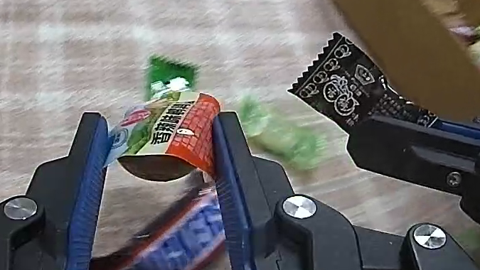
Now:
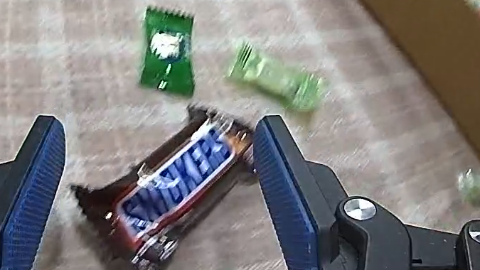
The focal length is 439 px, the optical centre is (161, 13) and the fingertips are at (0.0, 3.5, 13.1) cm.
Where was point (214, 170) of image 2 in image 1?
[212, 240]
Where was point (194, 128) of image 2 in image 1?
[195, 196]
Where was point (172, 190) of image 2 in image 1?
[171, 260]
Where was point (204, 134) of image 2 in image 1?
[205, 204]
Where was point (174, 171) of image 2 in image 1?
[174, 242]
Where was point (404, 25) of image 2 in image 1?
[408, 75]
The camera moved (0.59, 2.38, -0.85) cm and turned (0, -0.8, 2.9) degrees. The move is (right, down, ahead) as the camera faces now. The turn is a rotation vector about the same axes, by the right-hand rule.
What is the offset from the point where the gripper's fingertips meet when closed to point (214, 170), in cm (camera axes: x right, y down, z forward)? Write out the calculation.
Match in image 1: (212, 240)
Lens distortion: too large to triangulate
Estimated depth ≈ 15.1 cm
Right of the camera ≈ 1.9 cm
Down from the camera ≈ 5.7 cm
Offset = (right, down, depth) - fingertips = (1.9, 5.7, 15.1) - (0.0, 3.5, 13.1) = (1.9, 2.2, 2.0) cm
If I closed now, would that point be between the fingertips? no
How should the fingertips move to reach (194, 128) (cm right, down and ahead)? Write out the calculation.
Match in image 1: (195, 196)
Lens distortion: too large to triangulate
Estimated depth ≈ 16.3 cm
Right of the camera ≈ 1.3 cm
Down from the camera ≈ 4.4 cm
Offset = (right, down, depth) - fingertips = (1.3, 4.4, 16.3) - (0.0, 3.5, 13.1) = (1.3, 0.9, 3.2) cm
If I closed now, would that point be between the fingertips? no
